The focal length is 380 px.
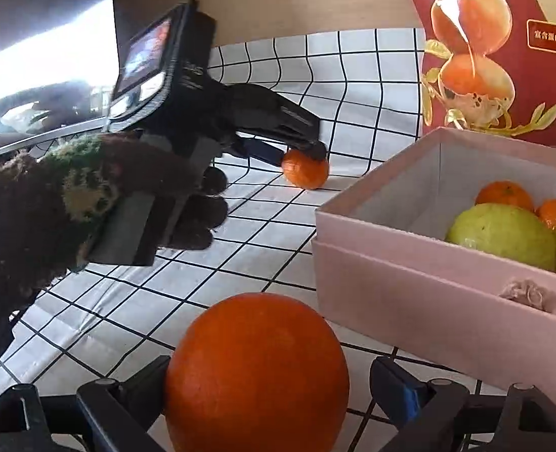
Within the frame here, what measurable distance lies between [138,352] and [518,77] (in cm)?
36.0

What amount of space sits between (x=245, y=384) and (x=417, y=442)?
0.160 ft

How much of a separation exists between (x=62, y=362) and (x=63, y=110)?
0.501 m

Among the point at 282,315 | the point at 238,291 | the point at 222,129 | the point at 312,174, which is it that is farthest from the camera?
the point at 312,174

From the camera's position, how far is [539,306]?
0.120 meters

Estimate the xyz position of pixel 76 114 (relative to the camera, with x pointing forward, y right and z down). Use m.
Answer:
(0.535, -0.325, -0.191)

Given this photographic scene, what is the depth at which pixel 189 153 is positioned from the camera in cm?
22.1

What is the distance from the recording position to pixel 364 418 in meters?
0.150

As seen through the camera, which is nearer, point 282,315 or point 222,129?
point 282,315

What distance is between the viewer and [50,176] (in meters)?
0.160

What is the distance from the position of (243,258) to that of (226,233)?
0.165ft

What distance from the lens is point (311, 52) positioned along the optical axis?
46.1 cm

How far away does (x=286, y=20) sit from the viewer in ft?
1.502

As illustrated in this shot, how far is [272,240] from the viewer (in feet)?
1.012

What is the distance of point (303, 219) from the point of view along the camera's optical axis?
334 millimetres

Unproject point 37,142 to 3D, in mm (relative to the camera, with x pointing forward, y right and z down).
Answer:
(636, -477, -183)

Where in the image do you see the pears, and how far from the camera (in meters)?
(503, 235), 0.171 meters

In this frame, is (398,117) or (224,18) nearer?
(398,117)

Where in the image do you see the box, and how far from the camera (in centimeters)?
(445,286), 14.8 centimeters
